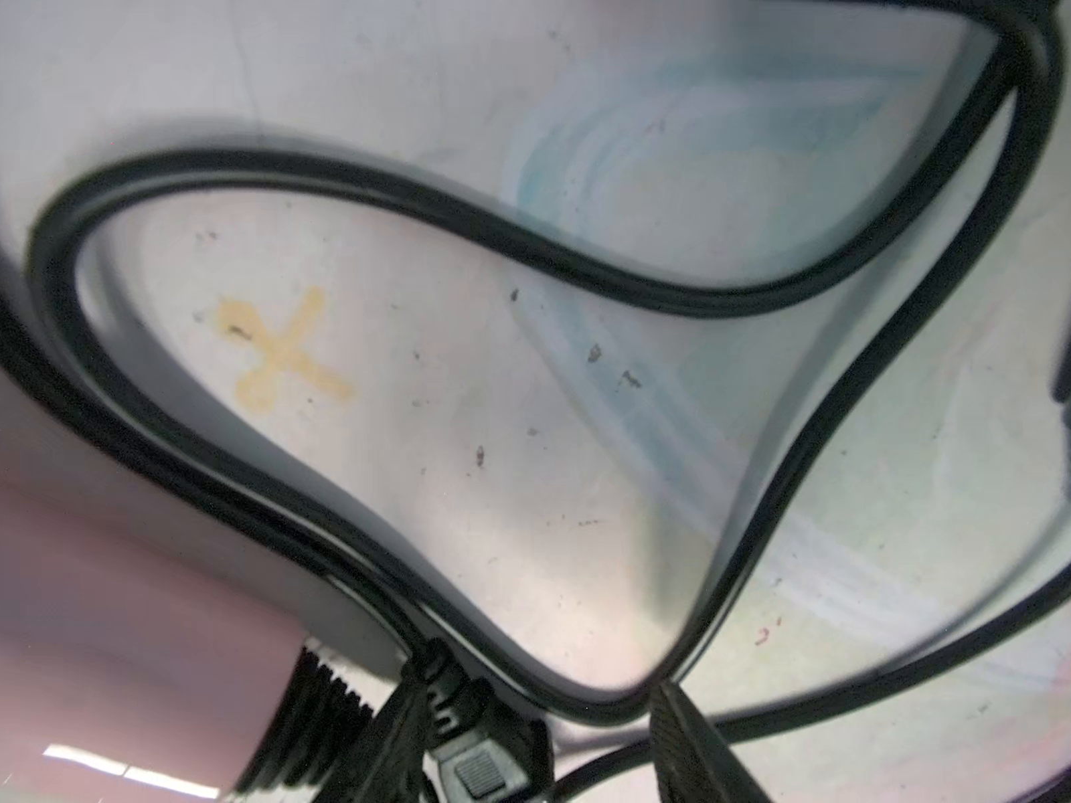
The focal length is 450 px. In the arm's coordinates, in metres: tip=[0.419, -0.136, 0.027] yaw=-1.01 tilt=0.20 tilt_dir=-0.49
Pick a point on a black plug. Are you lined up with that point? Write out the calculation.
Black plug: pixel (468, 752)
Going straight down, the gripper lands at: (532, 638)
Offset right in the picture ≈ -0.017 m
Offset up in the picture ≈ -0.013 m
Picture right, in the arm's axes = (cos(yaw), sin(yaw)) = (cos(-1.01), sin(-1.01)) = (0.532, -0.847)
Picture up, in the arm's axes = (-sin(yaw), cos(yaw)) = (0.847, 0.532)
Move = offset right * picture right + offset up * picture up = -0.017 * (0.532, -0.847) + (-0.013) * (0.847, 0.532) = (-0.020, 0.007) m
Target = tip + move = (0.419, -0.136) + (-0.020, 0.007) = (0.399, -0.129) m
Distance to move = sqrt((-0.020)^2 + 0.007^2) = 0.021 m
Lined up (within 0.02 m)? 0.021 >= 0.02, so no
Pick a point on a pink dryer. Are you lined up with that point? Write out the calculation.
Pink dryer: pixel (52, 627)
Going straight down, the gripper lands at: (532, 638)
Offset right in the picture ≈ -0.075 m
Offset up in the picture ≈ 0.033 m
Picture right, in the arm's axes = (cos(yaw), sin(yaw)) = (cos(-1.01), sin(-1.01)) = (0.532, -0.847)
Picture up, in the arm's axes = (-sin(yaw), cos(yaw)) = (0.847, 0.532)
Move = offset right * picture right + offset up * picture up = -0.075 * (0.532, -0.847) + 0.033 * (0.847, 0.532) = (-0.012, 0.081) m
Target = tip + move = (0.419, -0.136) + (-0.012, 0.081) = (0.407, -0.055) m
Distance to move = sqrt((-0.012)^2 + 0.081^2) = 0.082 m
Lined up (within 0.02 m)? 0.082 >= 0.02, so no
